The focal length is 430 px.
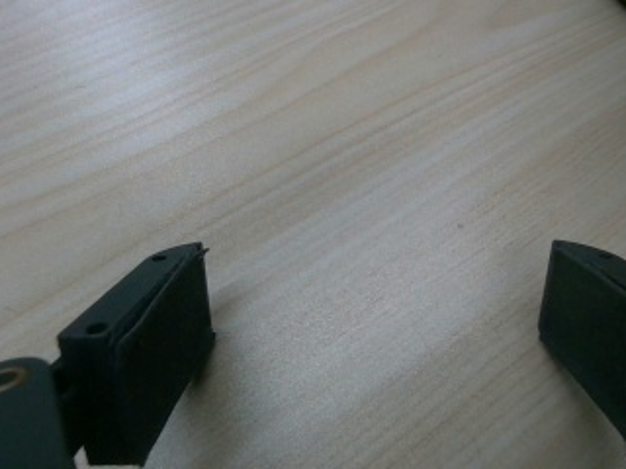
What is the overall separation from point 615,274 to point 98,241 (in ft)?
0.40

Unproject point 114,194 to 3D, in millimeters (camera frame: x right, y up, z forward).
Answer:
(-58, 12, 128)

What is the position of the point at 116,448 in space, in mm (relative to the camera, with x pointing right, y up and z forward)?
(-29, -31, 64)

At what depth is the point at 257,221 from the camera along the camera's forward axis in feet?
0.40

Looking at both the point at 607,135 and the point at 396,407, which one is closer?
the point at 396,407

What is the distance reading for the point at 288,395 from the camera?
0.10m

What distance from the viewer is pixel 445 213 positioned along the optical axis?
0.12m

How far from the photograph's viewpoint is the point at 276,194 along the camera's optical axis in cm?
12.5

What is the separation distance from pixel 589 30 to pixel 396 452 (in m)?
0.16

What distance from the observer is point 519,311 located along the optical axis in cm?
10.3

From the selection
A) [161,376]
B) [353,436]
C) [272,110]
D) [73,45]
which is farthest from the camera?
[73,45]

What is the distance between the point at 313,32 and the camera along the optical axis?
6.27 inches

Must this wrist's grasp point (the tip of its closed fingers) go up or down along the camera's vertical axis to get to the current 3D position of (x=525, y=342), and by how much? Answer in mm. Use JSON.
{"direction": "down", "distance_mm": 19}

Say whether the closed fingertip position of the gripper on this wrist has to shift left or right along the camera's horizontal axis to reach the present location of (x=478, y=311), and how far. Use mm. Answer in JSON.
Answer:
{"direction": "right", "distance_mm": 24}

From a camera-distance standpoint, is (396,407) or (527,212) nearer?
(396,407)

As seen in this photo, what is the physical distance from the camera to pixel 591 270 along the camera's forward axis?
0.07 metres

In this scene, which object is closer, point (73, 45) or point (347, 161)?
point (347, 161)

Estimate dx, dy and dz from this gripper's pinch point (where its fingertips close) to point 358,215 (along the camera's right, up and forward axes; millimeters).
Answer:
(-4, 13, 7)

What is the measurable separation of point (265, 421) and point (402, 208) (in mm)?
66

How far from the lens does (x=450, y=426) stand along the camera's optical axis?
0.09 m

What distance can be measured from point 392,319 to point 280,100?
8.2 centimetres

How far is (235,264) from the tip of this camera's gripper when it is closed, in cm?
3.8

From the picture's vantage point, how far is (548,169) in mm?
123

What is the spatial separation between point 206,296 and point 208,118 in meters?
0.07

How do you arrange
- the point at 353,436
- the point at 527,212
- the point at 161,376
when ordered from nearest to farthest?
1. the point at 161,376
2. the point at 353,436
3. the point at 527,212

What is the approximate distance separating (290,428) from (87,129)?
112 mm

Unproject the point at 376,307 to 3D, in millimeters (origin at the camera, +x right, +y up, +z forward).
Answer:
(16, -18, 106)
